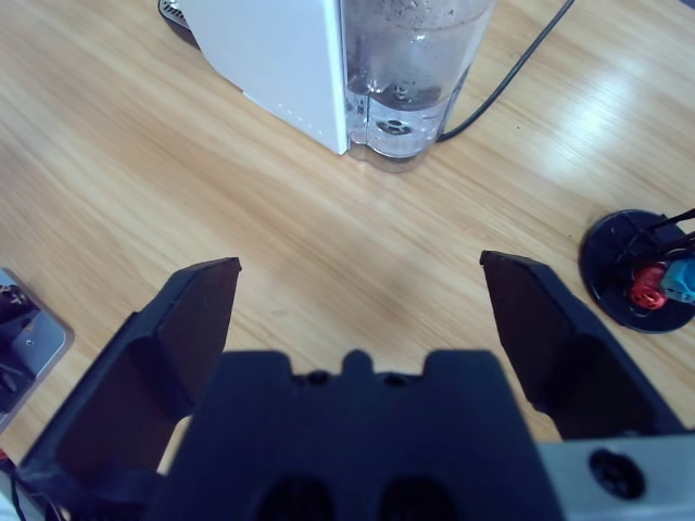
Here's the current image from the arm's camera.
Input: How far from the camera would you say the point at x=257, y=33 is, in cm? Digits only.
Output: 23.1
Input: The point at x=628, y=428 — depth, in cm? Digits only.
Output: 6.2
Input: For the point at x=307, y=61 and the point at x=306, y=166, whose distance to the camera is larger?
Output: point at x=306, y=166
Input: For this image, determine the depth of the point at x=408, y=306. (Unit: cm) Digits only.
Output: 27.7
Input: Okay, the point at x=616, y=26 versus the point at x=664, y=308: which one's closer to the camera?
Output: point at x=664, y=308
